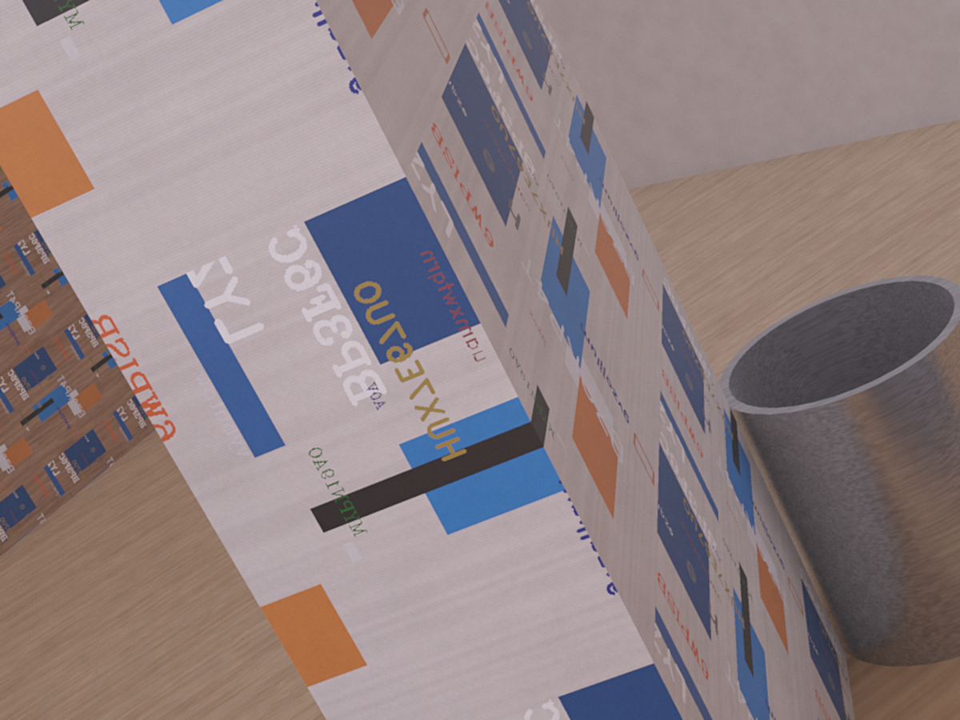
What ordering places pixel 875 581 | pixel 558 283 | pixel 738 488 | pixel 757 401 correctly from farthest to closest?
pixel 757 401, pixel 875 581, pixel 738 488, pixel 558 283

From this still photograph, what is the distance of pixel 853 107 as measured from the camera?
359.7 centimetres

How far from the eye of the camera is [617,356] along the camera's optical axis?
1.227ft

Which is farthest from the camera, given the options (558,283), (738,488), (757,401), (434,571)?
(757,401)

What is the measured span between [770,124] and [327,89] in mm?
3541

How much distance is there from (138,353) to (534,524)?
0.225 ft

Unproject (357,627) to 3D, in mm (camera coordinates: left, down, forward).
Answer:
(20, 44, 308)

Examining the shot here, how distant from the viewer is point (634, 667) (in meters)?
0.31

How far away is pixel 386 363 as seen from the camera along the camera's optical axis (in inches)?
11.35

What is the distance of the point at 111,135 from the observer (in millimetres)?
278

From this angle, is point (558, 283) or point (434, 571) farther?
point (558, 283)

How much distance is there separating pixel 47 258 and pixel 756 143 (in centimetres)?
150.1

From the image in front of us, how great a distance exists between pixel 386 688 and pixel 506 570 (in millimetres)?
31

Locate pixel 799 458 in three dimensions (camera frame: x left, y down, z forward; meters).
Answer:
(-0.083, 0.026, 0.481)

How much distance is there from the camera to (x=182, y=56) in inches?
10.70

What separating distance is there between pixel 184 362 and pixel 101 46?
51 millimetres

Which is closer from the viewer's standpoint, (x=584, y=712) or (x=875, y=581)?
(x=584, y=712)

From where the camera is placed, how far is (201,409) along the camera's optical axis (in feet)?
0.97

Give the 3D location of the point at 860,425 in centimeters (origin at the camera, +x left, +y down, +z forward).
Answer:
(-9.6, 1.6, 46.9)

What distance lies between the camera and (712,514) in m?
0.41

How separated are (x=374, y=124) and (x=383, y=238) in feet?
0.06

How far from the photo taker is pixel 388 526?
300 millimetres

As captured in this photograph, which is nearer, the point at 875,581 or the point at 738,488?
the point at 738,488
